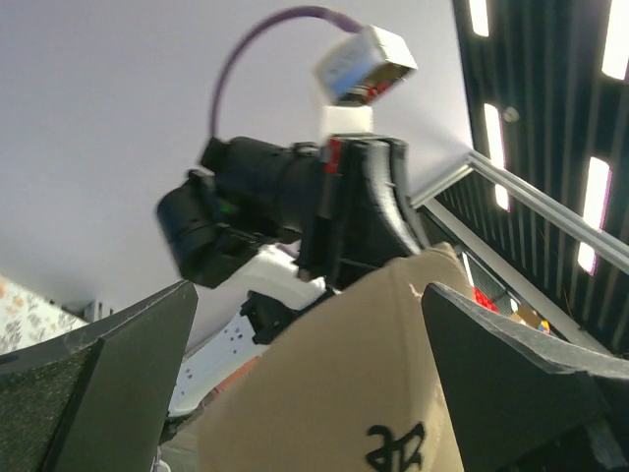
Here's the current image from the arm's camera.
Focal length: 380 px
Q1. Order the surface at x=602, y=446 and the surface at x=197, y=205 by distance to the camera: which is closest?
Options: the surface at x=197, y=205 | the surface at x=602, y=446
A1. the surface at x=602, y=446

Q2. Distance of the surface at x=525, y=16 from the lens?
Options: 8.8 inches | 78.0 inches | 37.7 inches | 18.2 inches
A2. 78.0 inches

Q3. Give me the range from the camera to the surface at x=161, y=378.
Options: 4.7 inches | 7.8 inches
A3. 4.7 inches

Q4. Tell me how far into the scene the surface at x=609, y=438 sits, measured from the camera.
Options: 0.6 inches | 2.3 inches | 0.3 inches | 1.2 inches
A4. 2.3 inches

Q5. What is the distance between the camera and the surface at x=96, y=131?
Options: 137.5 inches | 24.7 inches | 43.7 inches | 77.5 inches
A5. 24.7 inches

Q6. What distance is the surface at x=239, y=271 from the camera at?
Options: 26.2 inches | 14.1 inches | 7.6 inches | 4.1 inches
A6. 14.1 inches

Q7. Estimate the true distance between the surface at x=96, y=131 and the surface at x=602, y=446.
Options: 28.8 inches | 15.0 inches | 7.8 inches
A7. 28.8 inches

